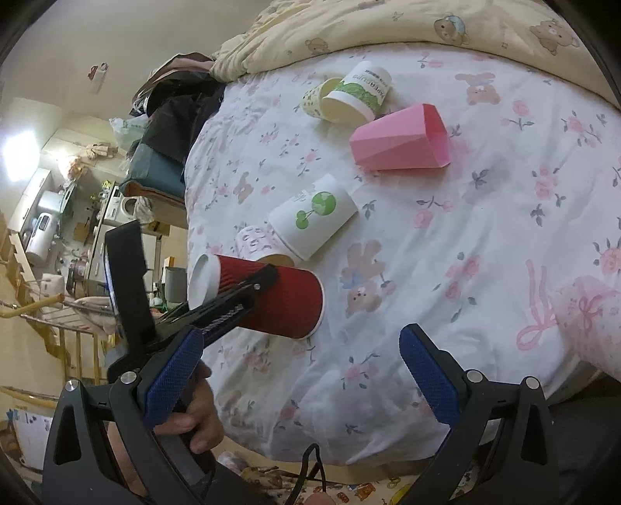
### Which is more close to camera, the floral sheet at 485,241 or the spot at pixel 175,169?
The floral sheet at 485,241 is closest.

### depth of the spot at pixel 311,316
Roughly 24.5 centimetres from the viewpoint.

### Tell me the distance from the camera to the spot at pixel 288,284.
I'd say 23.8 centimetres.

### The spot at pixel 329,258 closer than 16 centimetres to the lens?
no

